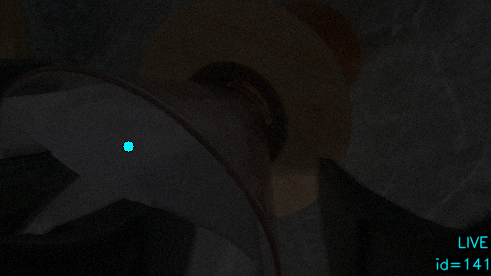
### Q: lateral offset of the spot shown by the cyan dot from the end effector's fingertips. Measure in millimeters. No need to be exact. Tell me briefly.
It's 34 millimetres left.

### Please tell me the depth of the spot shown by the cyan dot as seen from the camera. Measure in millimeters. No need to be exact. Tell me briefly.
About 95 millimetres.

